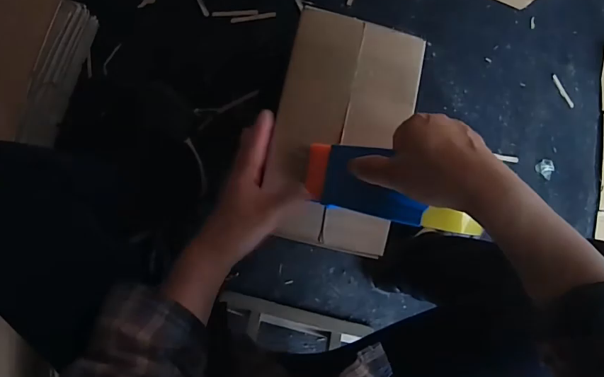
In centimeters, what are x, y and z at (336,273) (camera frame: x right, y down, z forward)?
(5.7, 14.0, 71.4)

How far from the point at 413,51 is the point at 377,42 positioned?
4.1cm

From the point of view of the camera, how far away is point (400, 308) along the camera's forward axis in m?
0.722

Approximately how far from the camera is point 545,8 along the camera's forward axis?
696mm

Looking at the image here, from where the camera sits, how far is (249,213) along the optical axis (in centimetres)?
39.5

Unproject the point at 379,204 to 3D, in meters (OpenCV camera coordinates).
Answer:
(0.065, 0.014, 0.366)

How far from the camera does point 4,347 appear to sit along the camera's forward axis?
46.6 centimetres

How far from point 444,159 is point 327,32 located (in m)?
0.231

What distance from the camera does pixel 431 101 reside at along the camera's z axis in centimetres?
71.4

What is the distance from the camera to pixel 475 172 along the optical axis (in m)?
0.282

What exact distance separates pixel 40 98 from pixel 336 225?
0.490 m

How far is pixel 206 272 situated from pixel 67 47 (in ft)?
1.539

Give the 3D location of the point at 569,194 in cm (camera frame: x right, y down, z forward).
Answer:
(50.8, 1.6, 72.3)

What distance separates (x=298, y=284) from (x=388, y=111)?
362mm

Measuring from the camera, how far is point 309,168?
443 millimetres

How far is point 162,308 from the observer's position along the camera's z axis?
1.120 feet

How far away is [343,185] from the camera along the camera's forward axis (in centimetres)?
39.4
